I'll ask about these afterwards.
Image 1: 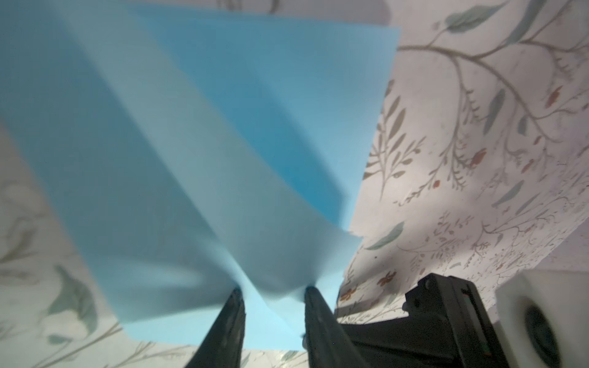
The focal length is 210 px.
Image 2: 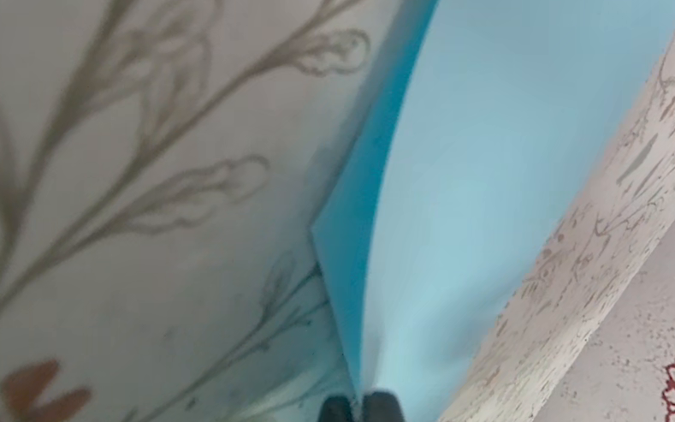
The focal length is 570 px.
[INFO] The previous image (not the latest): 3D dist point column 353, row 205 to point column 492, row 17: 80 millimeters.
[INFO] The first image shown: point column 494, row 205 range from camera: 165 millimeters.
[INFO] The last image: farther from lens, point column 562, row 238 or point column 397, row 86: Point column 562, row 238.
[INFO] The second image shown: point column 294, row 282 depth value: 86 millimeters.
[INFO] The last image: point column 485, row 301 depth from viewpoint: 137 millimeters.
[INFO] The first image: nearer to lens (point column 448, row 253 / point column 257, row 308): Point column 257, row 308.
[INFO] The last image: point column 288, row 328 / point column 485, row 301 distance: 59 millimeters.
